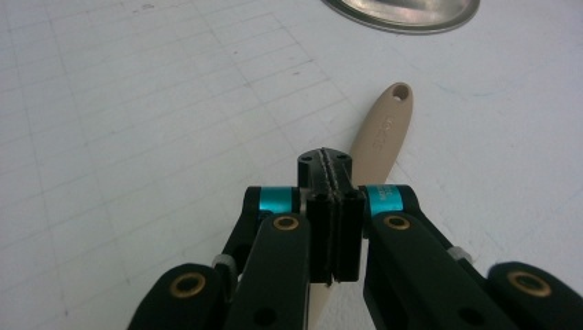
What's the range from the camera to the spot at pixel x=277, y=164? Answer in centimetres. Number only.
15.7
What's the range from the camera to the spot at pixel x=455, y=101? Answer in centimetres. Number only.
18.9
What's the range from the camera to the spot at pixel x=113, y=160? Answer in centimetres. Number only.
15.3
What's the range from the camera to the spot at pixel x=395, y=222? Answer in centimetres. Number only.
6.8
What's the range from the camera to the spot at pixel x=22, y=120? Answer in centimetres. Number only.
16.2
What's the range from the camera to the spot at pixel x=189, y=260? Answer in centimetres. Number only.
12.9
